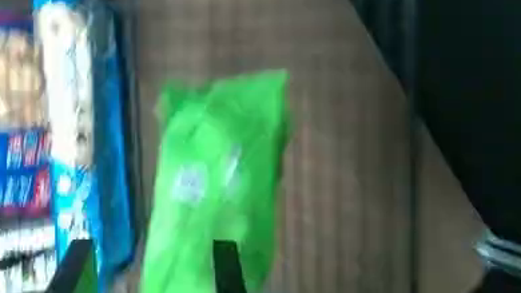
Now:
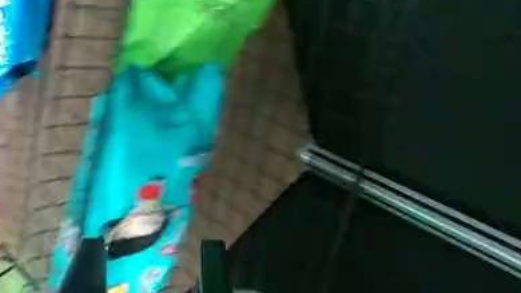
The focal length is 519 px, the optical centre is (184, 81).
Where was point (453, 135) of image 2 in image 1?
out of view
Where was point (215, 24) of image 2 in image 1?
hidden
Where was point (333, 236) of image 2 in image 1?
out of view
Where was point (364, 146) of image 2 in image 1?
out of view
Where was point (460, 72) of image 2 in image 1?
out of view
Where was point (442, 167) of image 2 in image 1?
out of view
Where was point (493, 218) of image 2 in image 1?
out of view
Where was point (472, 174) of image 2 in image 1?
out of view
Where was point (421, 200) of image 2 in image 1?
out of view
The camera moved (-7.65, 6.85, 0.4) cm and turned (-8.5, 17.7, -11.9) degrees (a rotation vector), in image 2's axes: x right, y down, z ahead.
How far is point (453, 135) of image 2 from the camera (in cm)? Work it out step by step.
Same point in image 1: out of view, so can't triangulate
Depth by eye: about 74.7 cm
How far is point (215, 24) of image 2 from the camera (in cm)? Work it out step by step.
Same point in image 1: hidden, so can't triangulate
Depth by eye: about 20.3 cm
